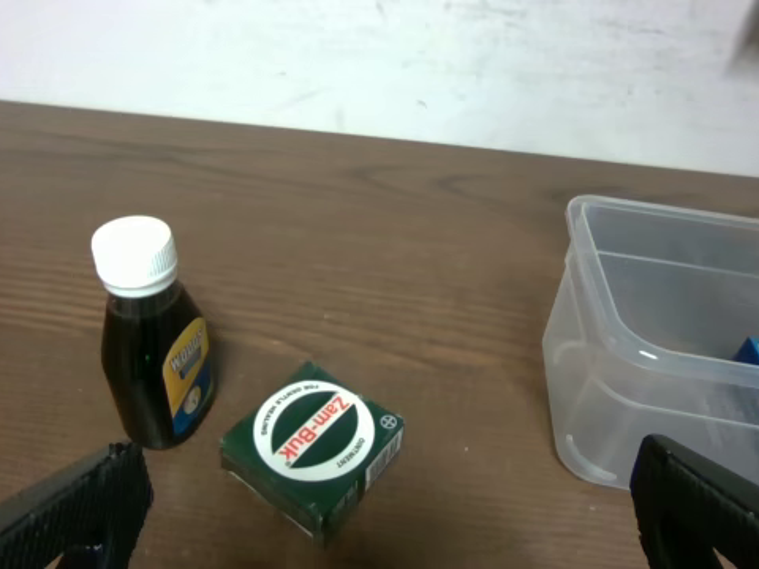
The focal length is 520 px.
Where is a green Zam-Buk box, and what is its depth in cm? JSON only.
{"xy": [309, 449], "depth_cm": 23.1}
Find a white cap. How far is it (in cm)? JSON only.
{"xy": [133, 242], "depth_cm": 20.1}
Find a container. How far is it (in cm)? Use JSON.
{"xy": [682, 285], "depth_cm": 31.5}
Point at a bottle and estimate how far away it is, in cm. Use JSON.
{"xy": [155, 339], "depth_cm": 21.5}
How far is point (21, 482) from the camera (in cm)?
23.3
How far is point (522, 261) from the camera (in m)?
0.415
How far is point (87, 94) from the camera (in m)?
0.572
